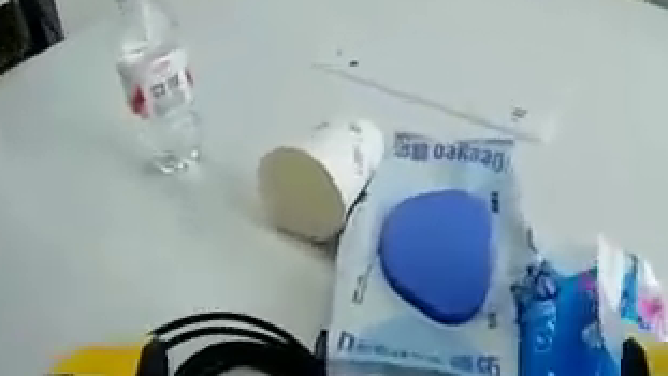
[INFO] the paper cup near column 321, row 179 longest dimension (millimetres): 94
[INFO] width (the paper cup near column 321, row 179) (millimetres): 65
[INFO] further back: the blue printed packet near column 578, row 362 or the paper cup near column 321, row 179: paper cup
